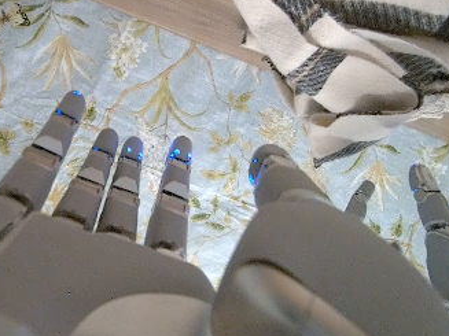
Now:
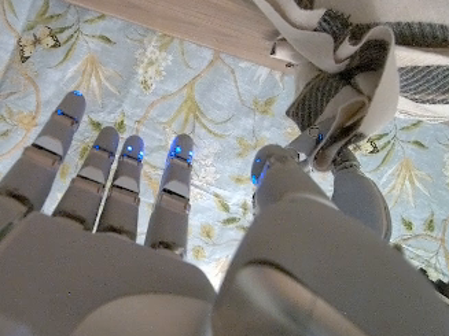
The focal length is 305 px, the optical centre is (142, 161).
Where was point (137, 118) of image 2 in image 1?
[109, 106]
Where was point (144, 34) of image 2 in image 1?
[119, 19]
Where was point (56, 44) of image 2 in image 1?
[26, 22]
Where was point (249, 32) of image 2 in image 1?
[224, 21]
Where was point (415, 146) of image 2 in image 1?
[387, 150]
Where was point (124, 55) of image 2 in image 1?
[97, 39]
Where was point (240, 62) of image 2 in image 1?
[217, 54]
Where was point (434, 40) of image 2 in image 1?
[397, 25]
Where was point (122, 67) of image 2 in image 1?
[95, 52]
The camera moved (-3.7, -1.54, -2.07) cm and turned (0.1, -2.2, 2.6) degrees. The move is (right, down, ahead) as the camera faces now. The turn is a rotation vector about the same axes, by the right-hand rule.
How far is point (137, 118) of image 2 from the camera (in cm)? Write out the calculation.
Match in image 1: (109, 106)
Lens distortion: small
With the camera's turn undone = (109, 106) rotated by (-0.1, 2.2, -2.6) degrees = (118, 108)
Parallax in x = 118 - 137 = -19 px
Pixels from centre = 118 - 142 = -24 px
Depth = (focal length × move right - pixels from centre × move ahead) / parallax = (305 × (-3.7) - (-24) × (-2.07)) / (-19) = (-1128.5 - 49.68) / (-19) = -1178.18 / (-19) = 62.0 cm
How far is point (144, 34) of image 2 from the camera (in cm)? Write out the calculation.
Match in image 1: (119, 19)
Lens distortion: small, but non-square pixels can throw off triangulation
Estimated depth ≈ 60.2 cm
